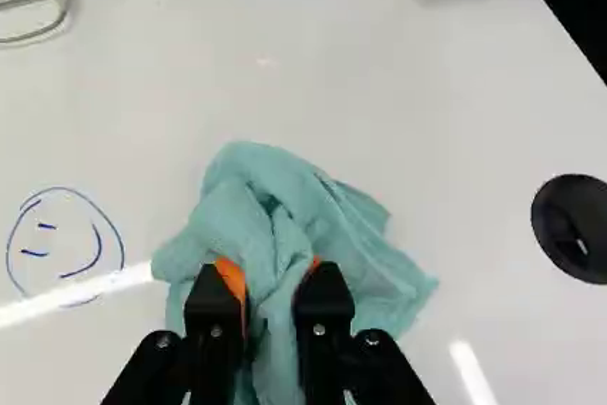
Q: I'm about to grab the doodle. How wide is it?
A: roughly 81 millimeters
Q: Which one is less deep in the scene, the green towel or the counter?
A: the green towel
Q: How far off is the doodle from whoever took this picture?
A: roughly 267 millimeters
